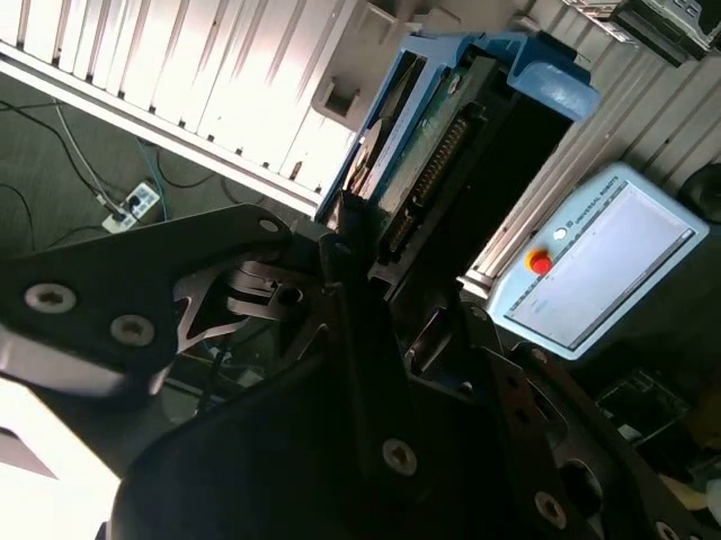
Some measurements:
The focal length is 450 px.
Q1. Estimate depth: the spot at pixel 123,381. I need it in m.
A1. 0.065 m

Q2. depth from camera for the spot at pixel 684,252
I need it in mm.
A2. 675 mm

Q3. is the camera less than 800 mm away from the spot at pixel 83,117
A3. no

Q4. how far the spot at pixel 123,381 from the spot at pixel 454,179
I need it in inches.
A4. 3.3 in

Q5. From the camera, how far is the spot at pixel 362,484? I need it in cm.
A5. 6.6 cm

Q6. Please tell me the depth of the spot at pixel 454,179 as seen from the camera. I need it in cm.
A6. 11.2 cm

